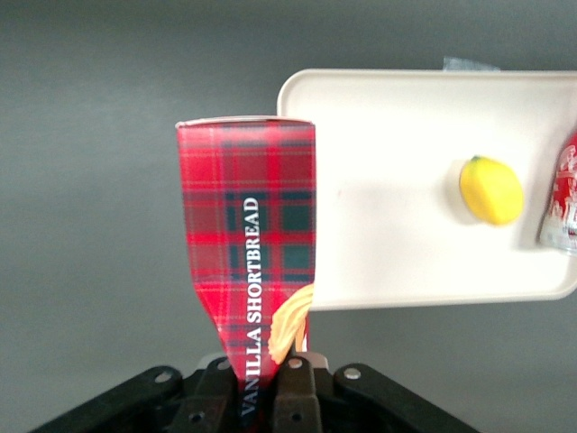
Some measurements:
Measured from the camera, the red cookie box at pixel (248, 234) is 4.1 inches away.
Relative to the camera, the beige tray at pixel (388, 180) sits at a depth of 15.6 inches.
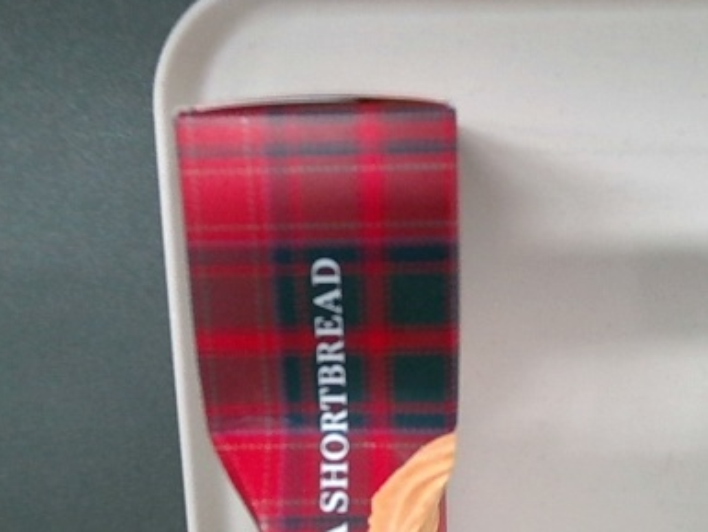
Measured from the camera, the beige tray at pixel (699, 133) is 8.0 inches away.
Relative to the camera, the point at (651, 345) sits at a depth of 8.2 inches.
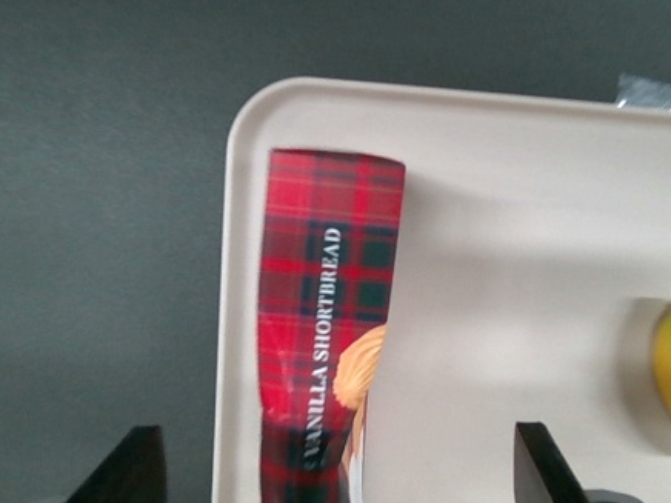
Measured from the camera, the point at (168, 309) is 11.1 inches away.
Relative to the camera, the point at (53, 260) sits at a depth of 11.0 inches.
